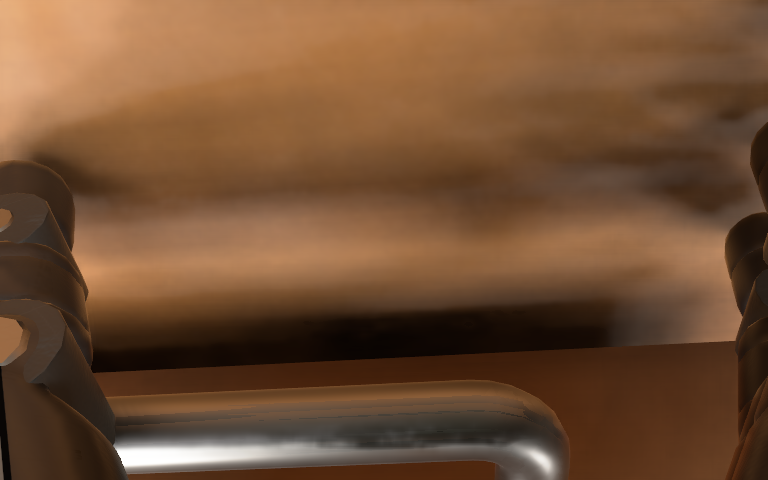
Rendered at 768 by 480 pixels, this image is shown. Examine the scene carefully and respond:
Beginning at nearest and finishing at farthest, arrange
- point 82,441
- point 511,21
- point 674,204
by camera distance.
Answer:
point 82,441, point 511,21, point 674,204

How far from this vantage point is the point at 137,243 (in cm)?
16.0

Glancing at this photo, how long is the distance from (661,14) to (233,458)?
4.20 inches

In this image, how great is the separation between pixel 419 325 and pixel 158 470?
0.08 meters

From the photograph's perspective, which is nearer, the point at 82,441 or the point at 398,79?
the point at 82,441

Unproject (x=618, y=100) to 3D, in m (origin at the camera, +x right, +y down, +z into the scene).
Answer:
(0.047, -0.028, 0.136)

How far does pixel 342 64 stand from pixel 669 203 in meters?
0.08

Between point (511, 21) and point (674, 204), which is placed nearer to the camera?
point (511, 21)

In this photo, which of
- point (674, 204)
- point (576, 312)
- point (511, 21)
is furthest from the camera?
point (576, 312)

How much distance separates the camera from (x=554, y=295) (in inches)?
6.64

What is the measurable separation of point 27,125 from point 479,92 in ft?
0.30

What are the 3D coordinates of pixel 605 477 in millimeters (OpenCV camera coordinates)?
(42, 45, 131)

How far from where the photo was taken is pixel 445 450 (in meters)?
0.10

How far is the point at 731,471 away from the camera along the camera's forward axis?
7.7cm

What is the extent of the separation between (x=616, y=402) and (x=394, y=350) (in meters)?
0.06

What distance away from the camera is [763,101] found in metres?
0.14

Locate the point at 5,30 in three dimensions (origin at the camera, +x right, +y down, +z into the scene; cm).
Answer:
(-7.1, -3.9, 12.9)

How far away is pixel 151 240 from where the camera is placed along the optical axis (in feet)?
0.52

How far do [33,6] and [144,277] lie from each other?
66 mm

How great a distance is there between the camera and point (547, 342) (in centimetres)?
17.9

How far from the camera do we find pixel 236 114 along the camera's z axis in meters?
0.14

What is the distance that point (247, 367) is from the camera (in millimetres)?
162

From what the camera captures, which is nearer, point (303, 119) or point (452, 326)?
point (303, 119)
